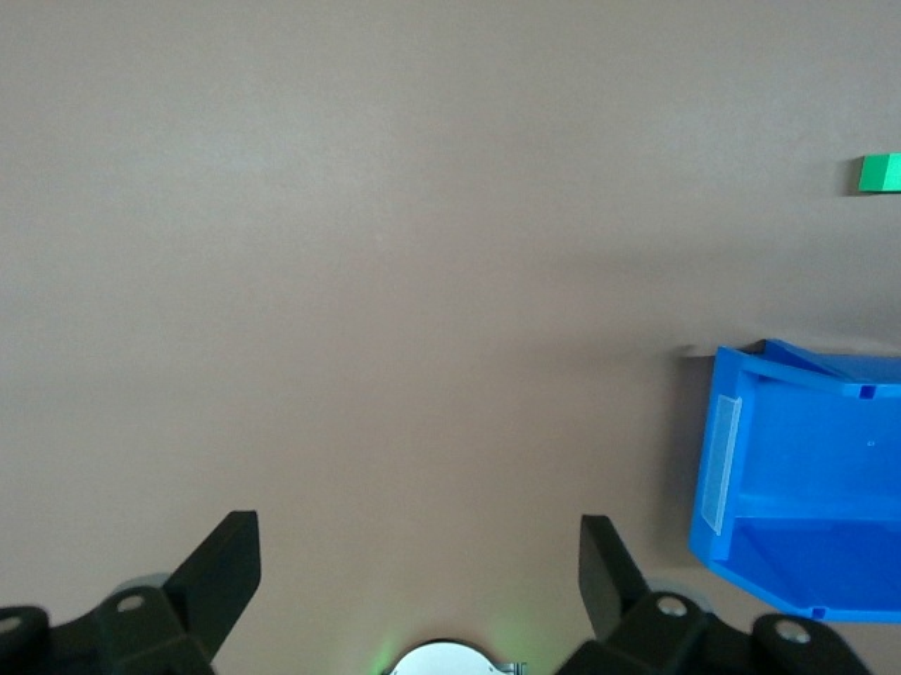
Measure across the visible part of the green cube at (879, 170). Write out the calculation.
Physical span ≈ 3.6 cm
Opposite edges: (879, 155), (879, 191)
Span in the image = 191 − 155 = 36 px
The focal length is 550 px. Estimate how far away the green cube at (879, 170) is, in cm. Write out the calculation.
Depth = focal length × physical span ÷ span in the image = 550 × 3.6 ÷ 36 = 55.0 cm
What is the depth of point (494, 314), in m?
0.595
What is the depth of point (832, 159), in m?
0.555
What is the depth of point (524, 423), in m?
0.628
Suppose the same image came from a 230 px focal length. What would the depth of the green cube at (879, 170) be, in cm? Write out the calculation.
Depth = focal length × physical span ÷ span in the image = 230 × 3.6 ÷ 36 = 23.0 cm
